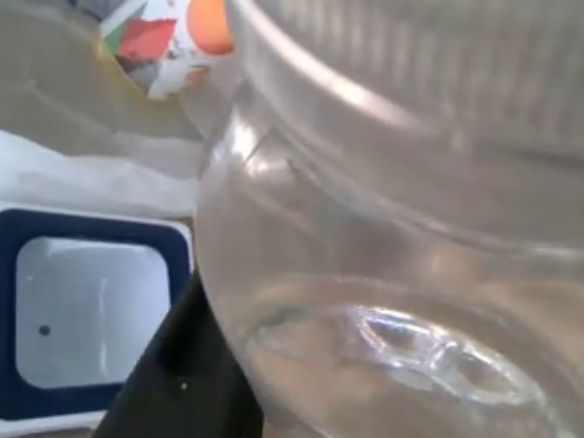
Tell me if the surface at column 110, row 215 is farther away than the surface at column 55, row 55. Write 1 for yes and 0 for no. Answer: 0
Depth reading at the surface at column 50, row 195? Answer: Somewhere near 26.2 cm.
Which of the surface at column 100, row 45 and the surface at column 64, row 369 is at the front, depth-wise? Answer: The surface at column 64, row 369 is in front.
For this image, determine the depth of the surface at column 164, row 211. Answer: Around 29.8 cm.
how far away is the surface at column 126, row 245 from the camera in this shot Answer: Roughly 28.5 cm.
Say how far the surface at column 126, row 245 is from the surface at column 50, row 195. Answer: Around 4.1 cm.
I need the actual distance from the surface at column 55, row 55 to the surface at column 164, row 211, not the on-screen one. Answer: Just about 13.8 cm.
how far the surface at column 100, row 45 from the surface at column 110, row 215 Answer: Straight line: 15.4 cm.
